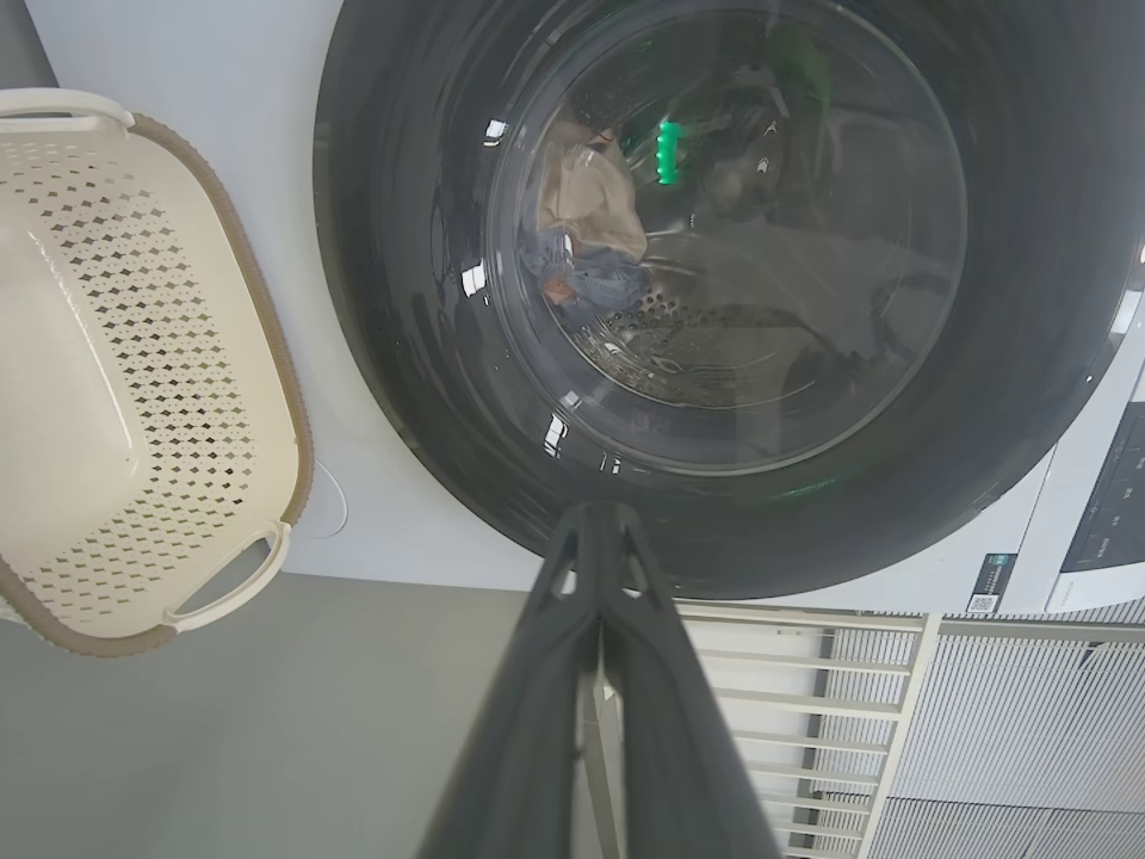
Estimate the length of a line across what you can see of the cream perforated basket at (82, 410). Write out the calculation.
Actual size: about 29.0 cm
Edges: (82, 92), (82, 654)
Size in pixels = 654 - 92 = 562 px
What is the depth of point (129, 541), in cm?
39.4
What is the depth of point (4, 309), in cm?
36.0
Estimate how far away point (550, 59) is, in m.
0.320
